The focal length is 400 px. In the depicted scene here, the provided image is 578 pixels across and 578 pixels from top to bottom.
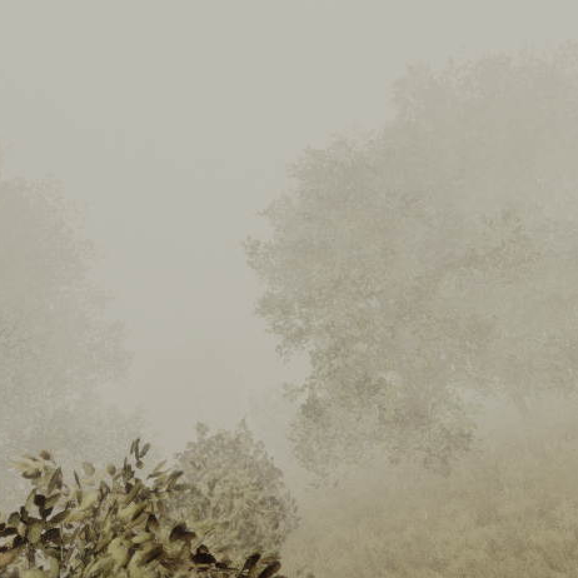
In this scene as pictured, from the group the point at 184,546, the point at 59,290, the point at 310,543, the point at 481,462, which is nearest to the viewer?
the point at 184,546

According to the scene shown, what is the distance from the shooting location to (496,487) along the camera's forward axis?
9816 millimetres

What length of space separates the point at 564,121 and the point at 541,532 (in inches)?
656

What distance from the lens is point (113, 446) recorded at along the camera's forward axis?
18581mm

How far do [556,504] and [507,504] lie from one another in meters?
0.98

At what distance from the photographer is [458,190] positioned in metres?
14.3

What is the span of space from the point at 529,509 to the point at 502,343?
5.17m

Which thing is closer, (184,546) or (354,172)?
(184,546)

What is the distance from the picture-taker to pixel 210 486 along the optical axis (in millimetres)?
7095

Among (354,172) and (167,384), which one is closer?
(354,172)

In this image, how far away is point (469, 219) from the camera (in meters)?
14.8

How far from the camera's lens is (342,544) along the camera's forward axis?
9.36 metres

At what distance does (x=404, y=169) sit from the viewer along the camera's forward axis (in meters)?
12.2

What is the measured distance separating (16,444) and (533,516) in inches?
630

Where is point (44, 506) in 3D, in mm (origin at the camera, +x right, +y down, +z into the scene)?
(-1639, 1465, 2728)

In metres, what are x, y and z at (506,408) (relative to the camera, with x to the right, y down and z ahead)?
(10.86, 5.99, 19.37)

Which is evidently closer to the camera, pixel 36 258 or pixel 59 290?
pixel 36 258

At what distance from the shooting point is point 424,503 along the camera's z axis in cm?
1019

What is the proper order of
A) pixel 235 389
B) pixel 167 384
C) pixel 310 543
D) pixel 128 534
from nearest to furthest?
pixel 128 534
pixel 310 543
pixel 235 389
pixel 167 384

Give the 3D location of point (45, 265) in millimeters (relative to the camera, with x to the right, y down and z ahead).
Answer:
(-10359, -954, 17617)

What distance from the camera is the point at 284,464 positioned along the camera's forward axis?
26123 mm
